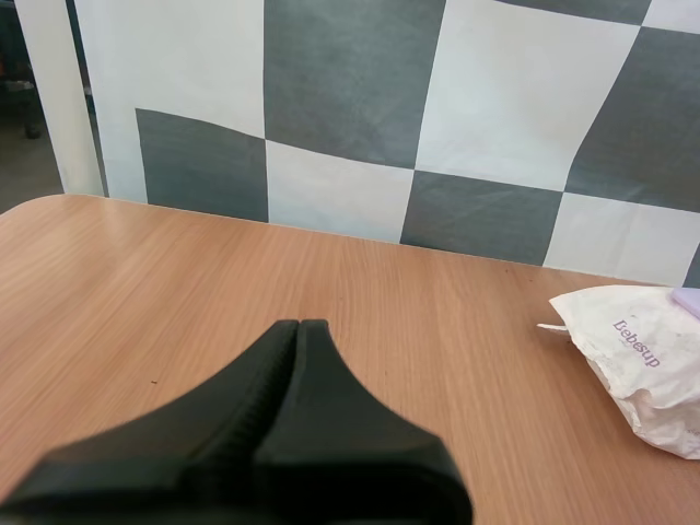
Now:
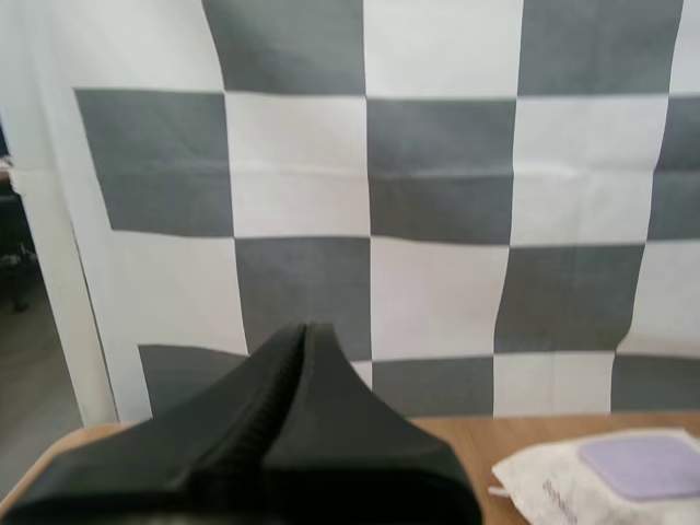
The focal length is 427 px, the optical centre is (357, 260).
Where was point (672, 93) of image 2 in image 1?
out of view
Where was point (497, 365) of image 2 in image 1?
[564, 206]
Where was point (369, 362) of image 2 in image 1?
[410, 171]
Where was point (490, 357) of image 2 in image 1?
[559, 193]
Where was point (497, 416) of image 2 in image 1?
[546, 266]
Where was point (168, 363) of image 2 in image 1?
[168, 135]
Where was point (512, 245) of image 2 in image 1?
[645, 24]
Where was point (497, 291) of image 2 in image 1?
[596, 99]
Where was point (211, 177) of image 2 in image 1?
out of view
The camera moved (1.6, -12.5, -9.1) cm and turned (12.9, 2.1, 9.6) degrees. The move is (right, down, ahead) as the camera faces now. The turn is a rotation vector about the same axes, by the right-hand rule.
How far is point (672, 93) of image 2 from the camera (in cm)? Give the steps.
Match in image 1: out of view, so can't triangulate
Estimated depth: about 43.3 cm
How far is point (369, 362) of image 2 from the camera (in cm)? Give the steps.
Match in image 1: (410, 171)
Lens distortion: small
Corrected for the turn = (410, 171) rotated by (-12.9, -2.1, -9.6) degrees = (386, 262)
Parallax in y = 262 - 362 = -100 px
Pixels from centre = 262 - 260 = 2 px
Depth = (focal length * move down - pixels from centre * move ahead) / parallax = (427 * (-12.5) - 2 * (-9.1)) / (-100) = (-5337.5 - (-18.2)) / (-100) = -5319.3 / (-100) = 53.2 cm
